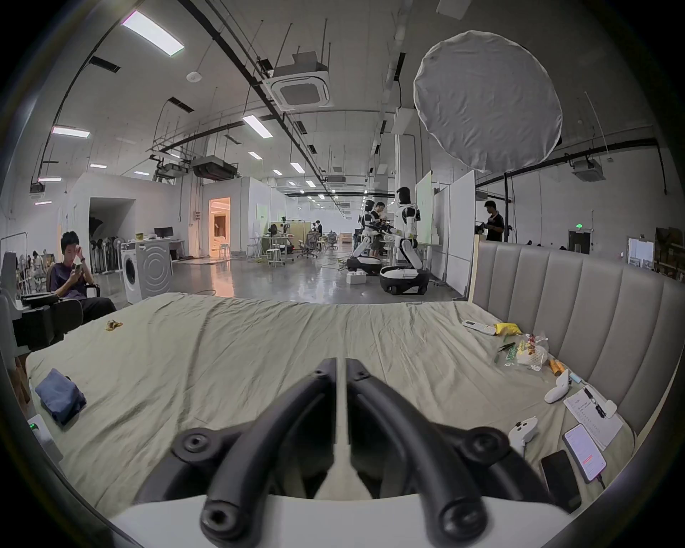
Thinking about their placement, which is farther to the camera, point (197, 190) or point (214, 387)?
point (197, 190)

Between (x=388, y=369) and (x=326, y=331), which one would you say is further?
(x=326, y=331)

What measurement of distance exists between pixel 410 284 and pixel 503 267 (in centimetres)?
196.7

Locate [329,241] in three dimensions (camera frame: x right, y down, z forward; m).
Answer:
(-0.465, -1.118, 6.842)

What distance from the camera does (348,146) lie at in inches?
264.01

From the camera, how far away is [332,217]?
23.299ft

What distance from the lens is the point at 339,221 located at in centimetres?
711.1

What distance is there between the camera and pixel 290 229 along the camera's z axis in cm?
663.7

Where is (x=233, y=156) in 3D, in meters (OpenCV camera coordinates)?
(-4.035, -4.372, 5.973)

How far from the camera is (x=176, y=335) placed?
0.550 meters

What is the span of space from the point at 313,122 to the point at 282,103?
11.867 ft

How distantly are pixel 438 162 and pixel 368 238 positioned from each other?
15.243 feet

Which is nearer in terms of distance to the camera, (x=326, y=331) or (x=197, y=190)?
(x=326, y=331)

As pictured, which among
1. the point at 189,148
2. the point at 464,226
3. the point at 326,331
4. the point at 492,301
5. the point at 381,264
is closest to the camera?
the point at 326,331

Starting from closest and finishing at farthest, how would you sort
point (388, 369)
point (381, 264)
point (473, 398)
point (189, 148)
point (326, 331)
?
point (473, 398), point (388, 369), point (326, 331), point (381, 264), point (189, 148)

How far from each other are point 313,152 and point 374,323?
7.882 meters

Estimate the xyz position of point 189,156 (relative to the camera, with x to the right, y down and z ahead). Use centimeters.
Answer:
(-554.0, -424.6, 508.6)

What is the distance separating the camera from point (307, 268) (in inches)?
193.74

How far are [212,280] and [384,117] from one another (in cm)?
621.2

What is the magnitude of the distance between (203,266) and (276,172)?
4642mm

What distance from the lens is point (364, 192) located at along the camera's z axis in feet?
23.290

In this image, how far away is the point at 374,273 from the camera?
3.878 metres

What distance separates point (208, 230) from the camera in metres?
6.230
